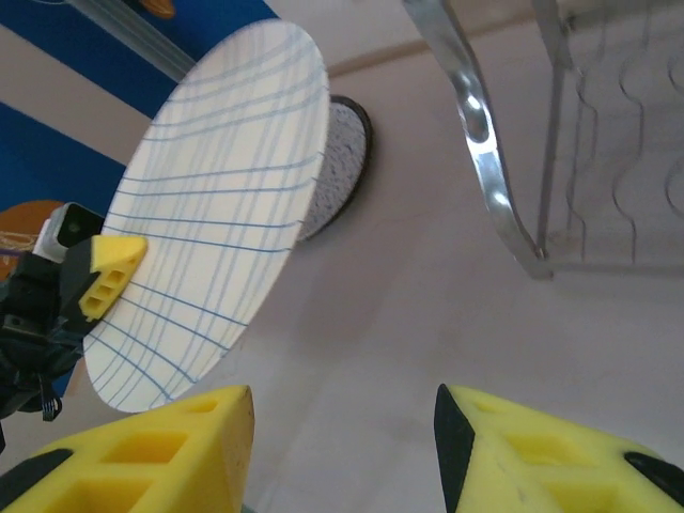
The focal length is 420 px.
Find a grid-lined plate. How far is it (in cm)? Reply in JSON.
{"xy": [217, 184], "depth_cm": 25.3}
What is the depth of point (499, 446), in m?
0.065
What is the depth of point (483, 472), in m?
0.066
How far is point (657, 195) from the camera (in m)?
0.372
